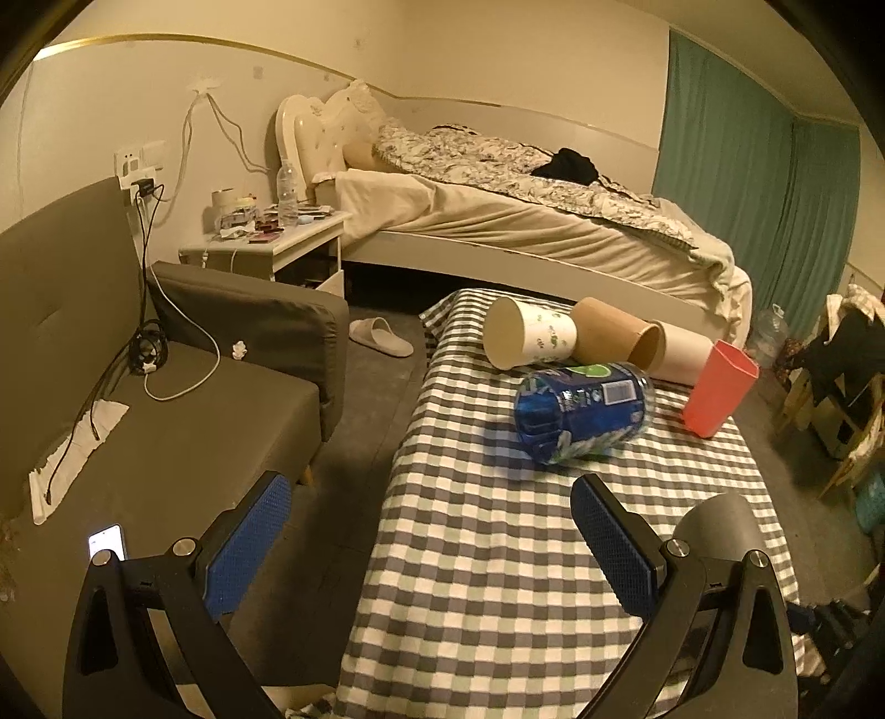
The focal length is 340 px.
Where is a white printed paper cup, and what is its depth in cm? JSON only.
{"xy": [520, 333], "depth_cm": 30.1}
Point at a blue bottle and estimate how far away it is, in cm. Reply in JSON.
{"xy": [569, 413], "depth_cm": 21.1}
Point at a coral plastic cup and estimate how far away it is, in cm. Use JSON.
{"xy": [705, 400], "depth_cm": 27.4}
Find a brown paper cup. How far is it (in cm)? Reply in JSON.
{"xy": [609, 335], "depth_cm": 30.3}
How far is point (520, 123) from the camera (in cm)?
194.5
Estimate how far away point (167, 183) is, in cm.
63.4
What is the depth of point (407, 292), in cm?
157.8
